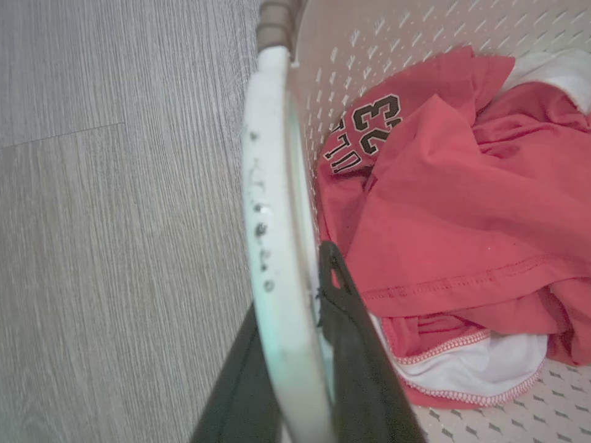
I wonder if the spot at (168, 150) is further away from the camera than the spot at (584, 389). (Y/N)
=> Y
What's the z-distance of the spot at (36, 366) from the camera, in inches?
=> 9.9
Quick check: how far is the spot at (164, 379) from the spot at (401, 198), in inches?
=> 9.0
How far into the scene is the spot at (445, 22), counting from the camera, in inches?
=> 6.1
